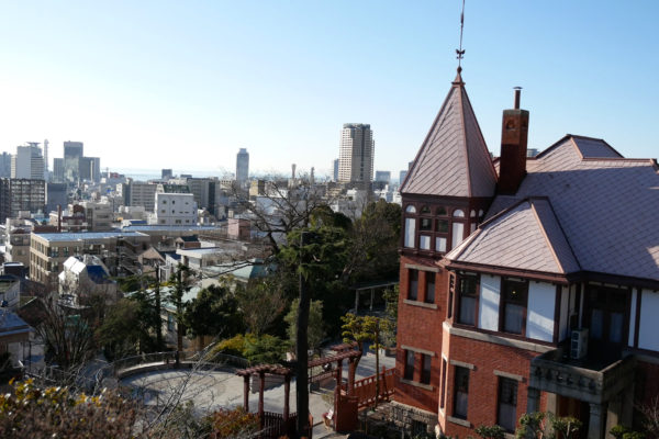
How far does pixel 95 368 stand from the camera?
3153 centimetres

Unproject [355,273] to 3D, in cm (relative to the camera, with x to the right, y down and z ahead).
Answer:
(189, 398, 4303)

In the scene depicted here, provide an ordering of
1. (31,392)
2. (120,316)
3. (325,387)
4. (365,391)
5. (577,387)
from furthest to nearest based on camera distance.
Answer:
(120,316) > (325,387) > (365,391) > (577,387) > (31,392)

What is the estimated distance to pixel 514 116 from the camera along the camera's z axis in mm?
21750

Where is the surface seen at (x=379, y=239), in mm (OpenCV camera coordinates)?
(3846, 1564, 45250)

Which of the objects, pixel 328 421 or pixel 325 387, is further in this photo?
pixel 325 387

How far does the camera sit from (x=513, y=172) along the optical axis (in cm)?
2189

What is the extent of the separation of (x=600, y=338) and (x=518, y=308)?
263 cm

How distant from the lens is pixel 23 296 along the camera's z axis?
49812mm

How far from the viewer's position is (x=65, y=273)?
62.0 meters

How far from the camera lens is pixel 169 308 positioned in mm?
44125

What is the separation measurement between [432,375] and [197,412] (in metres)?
9.07

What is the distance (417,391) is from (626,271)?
8.62 metres

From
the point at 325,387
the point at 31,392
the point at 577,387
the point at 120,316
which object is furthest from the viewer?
the point at 120,316

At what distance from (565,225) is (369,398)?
1045 cm

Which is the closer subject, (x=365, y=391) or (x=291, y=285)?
(x=365, y=391)

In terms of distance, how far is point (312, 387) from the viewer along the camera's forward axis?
27.9 m

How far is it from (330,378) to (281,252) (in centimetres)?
978

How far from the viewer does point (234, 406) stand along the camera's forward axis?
2469cm

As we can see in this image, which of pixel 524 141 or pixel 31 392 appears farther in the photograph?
pixel 524 141

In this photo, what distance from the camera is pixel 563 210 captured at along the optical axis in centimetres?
1995

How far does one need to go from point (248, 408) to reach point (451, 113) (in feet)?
46.7

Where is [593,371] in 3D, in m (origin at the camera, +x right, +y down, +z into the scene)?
(6.87, 3.96, 15.29)
